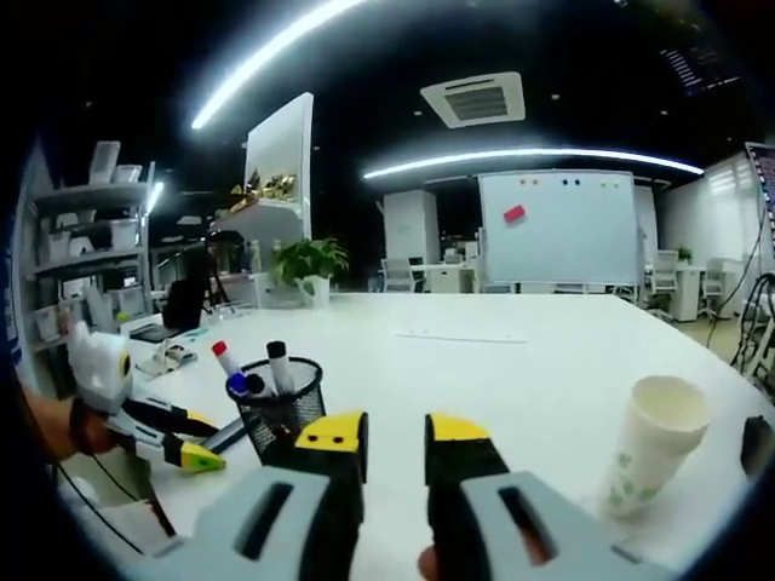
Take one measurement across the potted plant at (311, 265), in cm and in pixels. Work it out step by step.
Real size ≈ 26.6 cm
Endpoints: (295, 285), (334, 240)
Size in pixels = √((334 - 295)² + (285 - 240)²) = 60 px
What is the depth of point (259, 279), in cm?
109.5
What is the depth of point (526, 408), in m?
0.261
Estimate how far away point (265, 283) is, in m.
1.126
